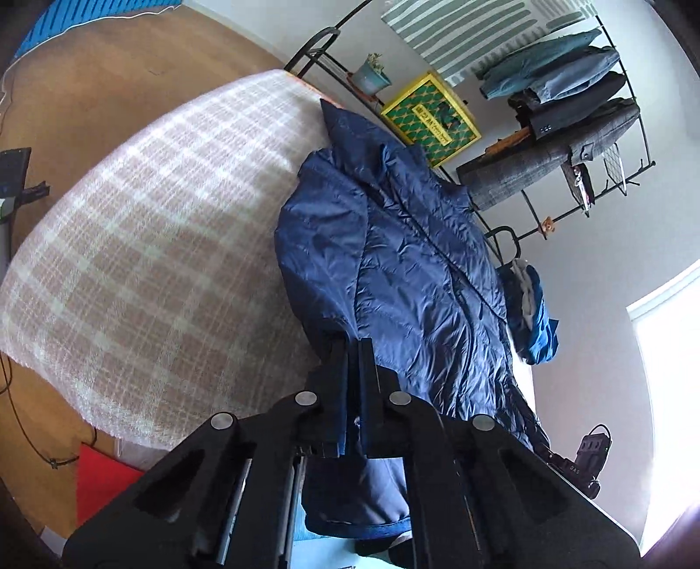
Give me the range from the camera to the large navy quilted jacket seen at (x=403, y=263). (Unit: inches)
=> Approximately 13.8 in.
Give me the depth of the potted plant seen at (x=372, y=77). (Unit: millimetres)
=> It's roughly 852 mm from the lens.
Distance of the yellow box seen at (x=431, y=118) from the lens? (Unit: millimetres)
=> About 907 mm from the camera.
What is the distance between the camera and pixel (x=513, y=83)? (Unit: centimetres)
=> Close to 59.7 cm.
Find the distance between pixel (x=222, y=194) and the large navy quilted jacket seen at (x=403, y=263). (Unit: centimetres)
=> Approximately 23.7 cm.
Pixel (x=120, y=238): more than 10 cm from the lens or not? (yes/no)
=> yes
